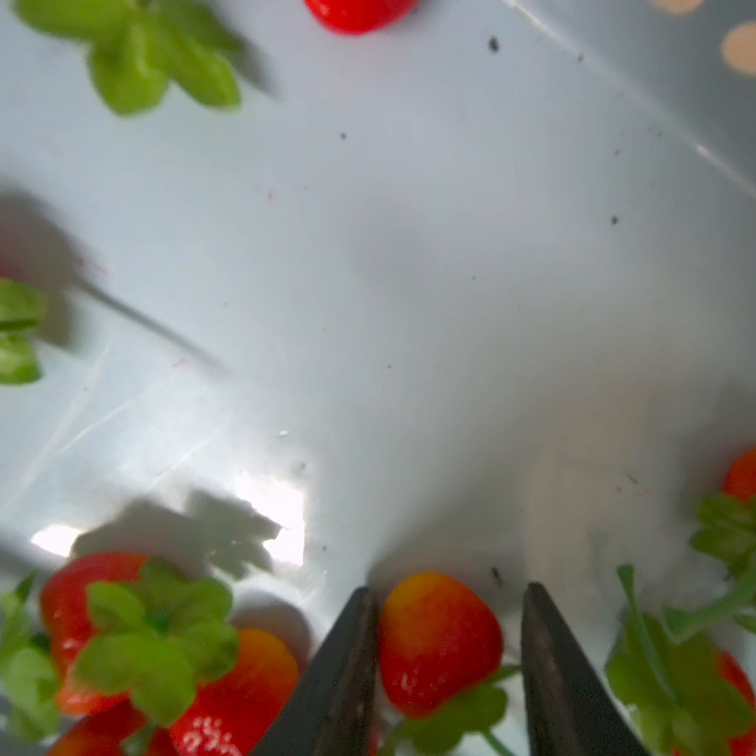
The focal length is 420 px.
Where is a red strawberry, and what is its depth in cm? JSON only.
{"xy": [438, 628], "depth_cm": 8.4}
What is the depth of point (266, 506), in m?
0.09
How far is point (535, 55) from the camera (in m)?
0.08
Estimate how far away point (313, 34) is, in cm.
7.7
